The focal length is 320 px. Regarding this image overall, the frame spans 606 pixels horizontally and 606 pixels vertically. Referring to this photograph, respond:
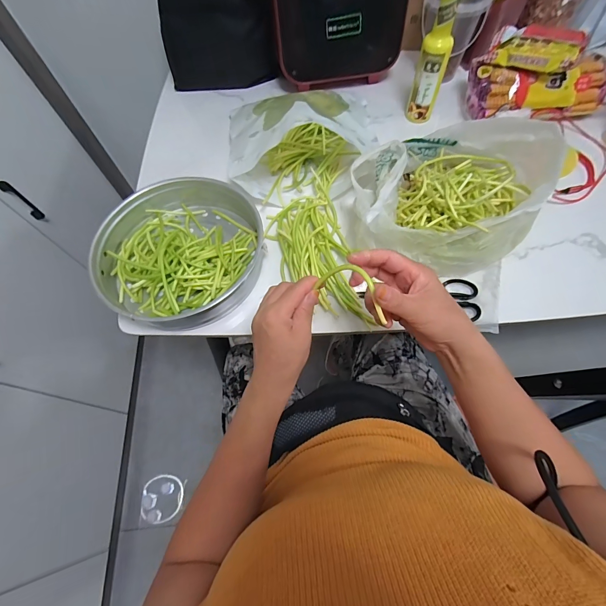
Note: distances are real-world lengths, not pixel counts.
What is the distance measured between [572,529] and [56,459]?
3.437 feet

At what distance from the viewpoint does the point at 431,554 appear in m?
0.205

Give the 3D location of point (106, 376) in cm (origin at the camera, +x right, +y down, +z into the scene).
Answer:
(-62.2, 23.2, 100.4)

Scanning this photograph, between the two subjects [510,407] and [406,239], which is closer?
[510,407]

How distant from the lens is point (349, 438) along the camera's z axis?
37.4cm

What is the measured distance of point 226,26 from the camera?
0.645 m

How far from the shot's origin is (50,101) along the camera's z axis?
0.887m

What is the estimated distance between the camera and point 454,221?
46.9cm

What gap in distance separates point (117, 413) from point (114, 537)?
1.165ft

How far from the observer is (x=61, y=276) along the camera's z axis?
2.821ft

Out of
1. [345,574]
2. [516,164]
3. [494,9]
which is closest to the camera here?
[345,574]

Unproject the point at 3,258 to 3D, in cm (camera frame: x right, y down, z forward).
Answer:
(-65.7, -9.9, 69.8)

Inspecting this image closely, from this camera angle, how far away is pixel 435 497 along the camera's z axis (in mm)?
242

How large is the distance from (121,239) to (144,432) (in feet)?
2.901

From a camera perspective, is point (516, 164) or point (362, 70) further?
point (362, 70)

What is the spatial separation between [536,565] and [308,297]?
260 mm

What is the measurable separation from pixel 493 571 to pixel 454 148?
0.541 metres

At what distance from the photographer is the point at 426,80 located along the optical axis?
1.952ft

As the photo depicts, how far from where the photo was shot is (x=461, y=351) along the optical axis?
31.2 centimetres

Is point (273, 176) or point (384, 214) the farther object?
point (273, 176)

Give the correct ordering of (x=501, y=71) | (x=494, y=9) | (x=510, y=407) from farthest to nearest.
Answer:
(x=494, y=9)
(x=501, y=71)
(x=510, y=407)

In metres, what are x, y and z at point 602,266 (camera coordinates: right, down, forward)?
(0.472, -0.057, 0.501)

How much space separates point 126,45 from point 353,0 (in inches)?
25.34
